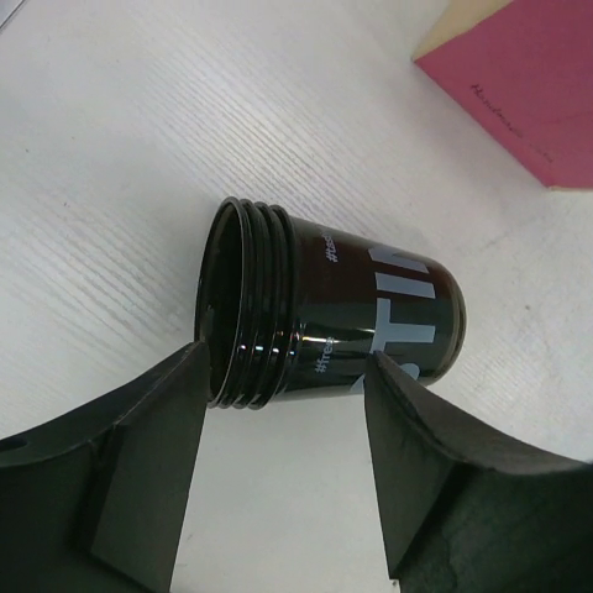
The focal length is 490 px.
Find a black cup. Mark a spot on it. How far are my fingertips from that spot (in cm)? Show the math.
Where the fingertips would meet: pixel (285, 358), depth ≈ 14.9 cm
Black cup: pixel (341, 309), depth ≈ 18.1 cm
Forward = object depth − fingertip depth = 18.1 − 14.9 = 3.2 cm
Right of the fingertips ≈ 2.0 cm
Down from the fingertips ≈ -1.4 cm
Distance = √(forward² + right² + down²) = √(3.2² + 2.0² + (-1.4)²) = 4.0 cm
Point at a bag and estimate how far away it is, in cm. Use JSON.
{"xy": [577, 87], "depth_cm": 18.3}
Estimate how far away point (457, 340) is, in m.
0.216
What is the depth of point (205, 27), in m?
0.225
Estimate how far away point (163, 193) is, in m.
0.237
